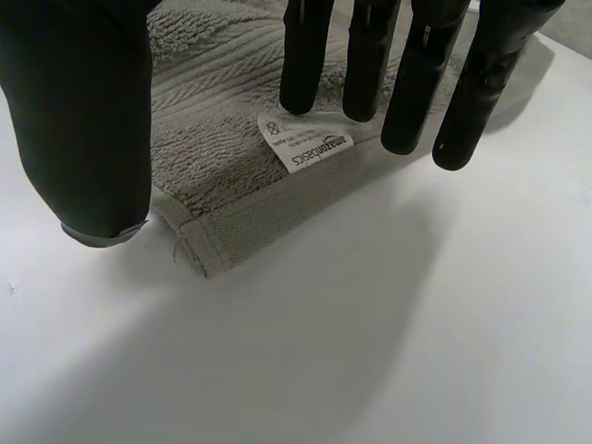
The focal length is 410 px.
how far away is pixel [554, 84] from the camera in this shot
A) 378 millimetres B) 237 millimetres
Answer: A) 378 millimetres
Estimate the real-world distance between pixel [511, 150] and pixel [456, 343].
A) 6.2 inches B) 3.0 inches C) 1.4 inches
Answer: A) 6.2 inches
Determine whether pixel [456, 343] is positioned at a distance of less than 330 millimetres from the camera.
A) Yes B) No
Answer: A) Yes
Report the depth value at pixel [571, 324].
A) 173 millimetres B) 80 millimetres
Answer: A) 173 millimetres
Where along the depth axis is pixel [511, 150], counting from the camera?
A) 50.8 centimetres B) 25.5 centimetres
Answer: B) 25.5 centimetres
